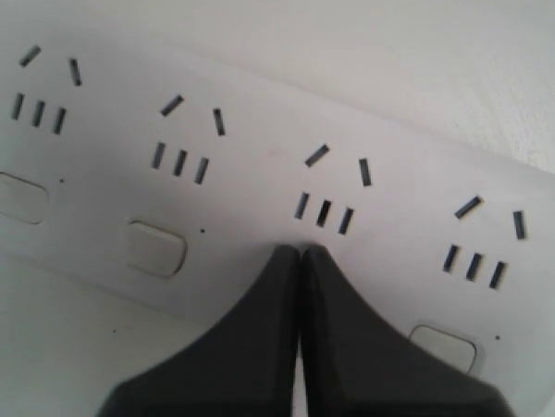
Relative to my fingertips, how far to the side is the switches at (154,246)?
left: 4.1 centimetres

